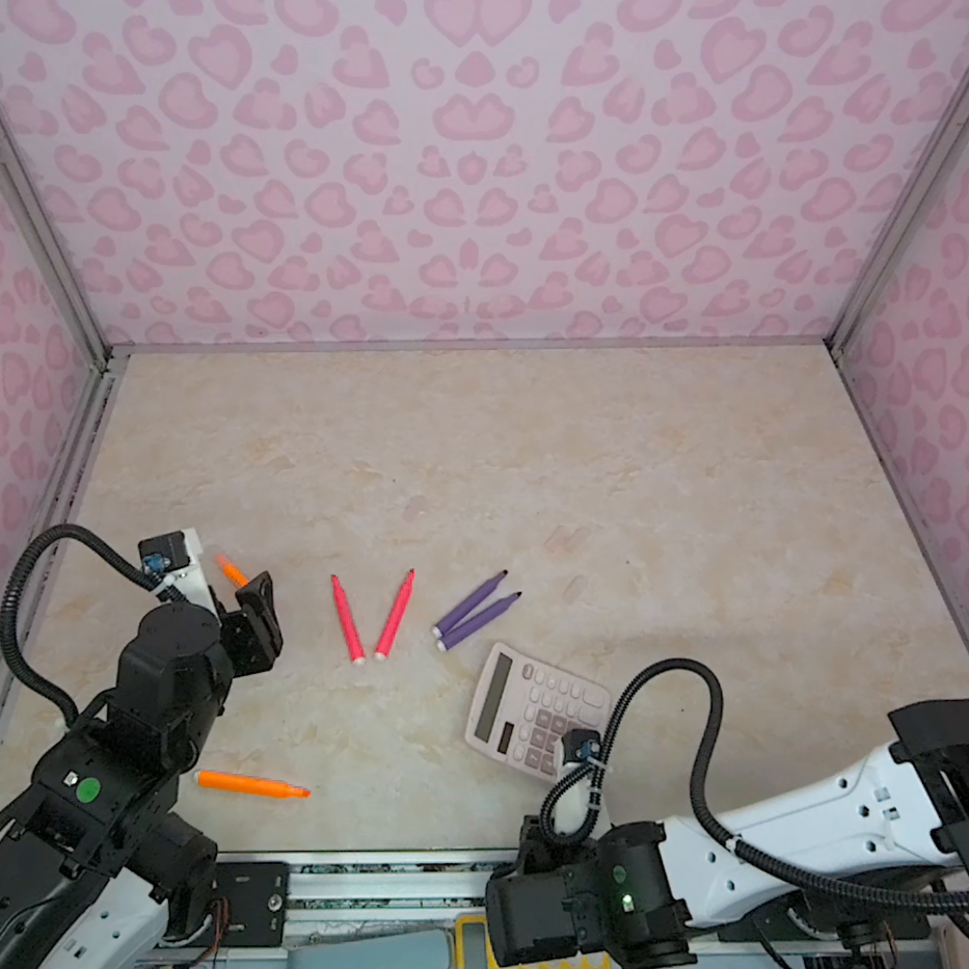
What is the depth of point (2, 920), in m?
0.470
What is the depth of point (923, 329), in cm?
107.9
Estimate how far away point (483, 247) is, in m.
1.134
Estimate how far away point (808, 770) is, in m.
0.833
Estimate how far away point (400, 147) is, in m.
1.013
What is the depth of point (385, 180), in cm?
104.7
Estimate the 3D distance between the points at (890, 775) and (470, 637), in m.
0.523
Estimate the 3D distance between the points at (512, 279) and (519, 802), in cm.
70.7
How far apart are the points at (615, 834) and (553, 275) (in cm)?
79.8
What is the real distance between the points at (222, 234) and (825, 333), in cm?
95.9
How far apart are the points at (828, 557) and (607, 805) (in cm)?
49.3
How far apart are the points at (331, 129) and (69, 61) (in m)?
0.314
